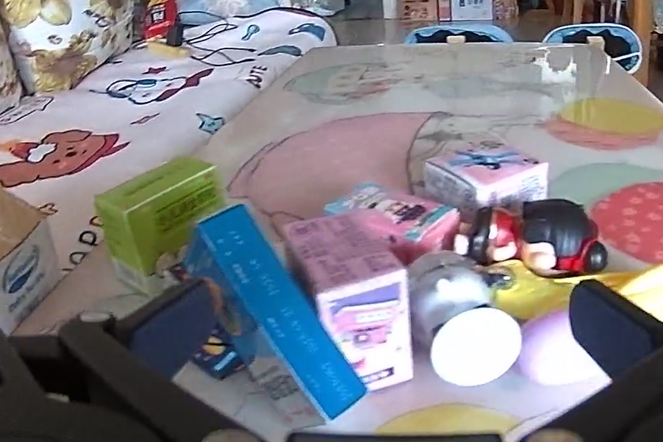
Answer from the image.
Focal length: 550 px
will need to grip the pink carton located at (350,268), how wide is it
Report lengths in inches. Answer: 1.6 in.
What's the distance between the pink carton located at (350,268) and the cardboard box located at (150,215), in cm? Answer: 15.9 cm.
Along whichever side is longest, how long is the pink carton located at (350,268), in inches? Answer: 3.5 in.
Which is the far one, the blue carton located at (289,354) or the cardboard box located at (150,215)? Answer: The cardboard box.
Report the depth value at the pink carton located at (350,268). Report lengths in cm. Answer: 23.4 cm.
